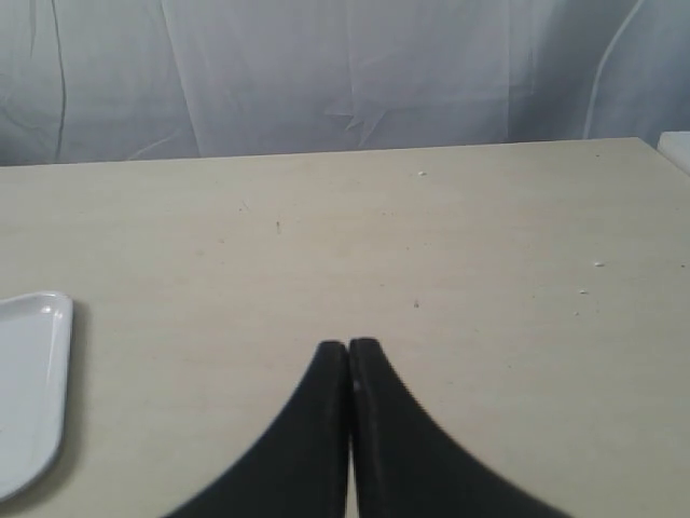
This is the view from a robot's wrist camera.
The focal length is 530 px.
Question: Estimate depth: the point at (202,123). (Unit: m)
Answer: Around 0.804 m

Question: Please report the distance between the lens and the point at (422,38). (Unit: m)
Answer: Around 0.711 m

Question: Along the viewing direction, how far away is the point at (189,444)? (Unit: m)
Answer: Around 0.314 m

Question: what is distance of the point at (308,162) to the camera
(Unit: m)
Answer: Around 0.644 m

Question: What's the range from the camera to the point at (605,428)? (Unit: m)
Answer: Around 0.308 m

